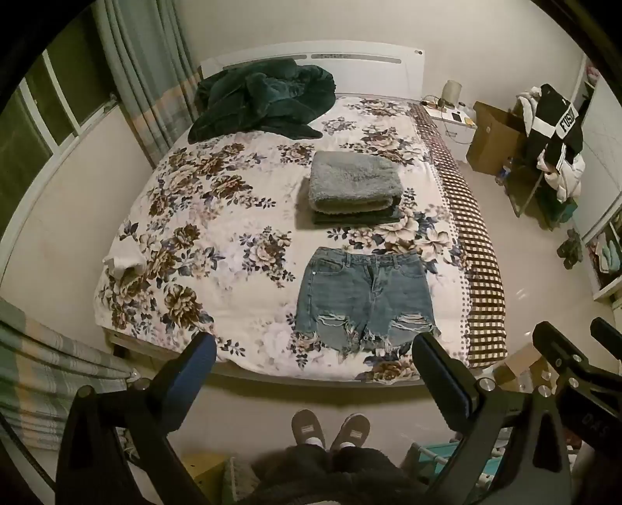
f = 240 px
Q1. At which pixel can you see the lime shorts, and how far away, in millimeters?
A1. I don't see any lime shorts in this image.

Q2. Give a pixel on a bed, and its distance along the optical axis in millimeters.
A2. [241, 241], 888 mm

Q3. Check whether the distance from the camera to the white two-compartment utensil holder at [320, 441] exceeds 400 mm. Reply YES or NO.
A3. I don't see a white two-compartment utensil holder.

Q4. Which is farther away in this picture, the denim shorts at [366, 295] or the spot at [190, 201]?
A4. The spot at [190, 201].

